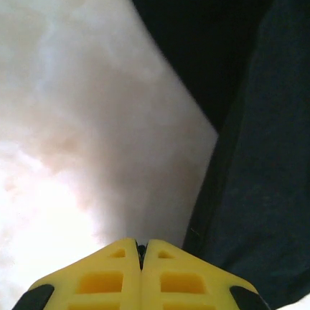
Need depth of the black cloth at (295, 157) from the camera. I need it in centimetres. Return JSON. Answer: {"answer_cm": 20.2}
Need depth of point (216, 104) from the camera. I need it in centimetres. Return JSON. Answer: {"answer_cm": 18.2}
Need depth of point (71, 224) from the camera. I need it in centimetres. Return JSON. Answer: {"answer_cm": 16.8}
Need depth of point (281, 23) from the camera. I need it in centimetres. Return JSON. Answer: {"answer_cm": 18.3}
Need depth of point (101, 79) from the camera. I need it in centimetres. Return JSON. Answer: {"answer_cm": 16.1}
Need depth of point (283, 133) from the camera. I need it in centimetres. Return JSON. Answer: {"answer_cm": 19.6}
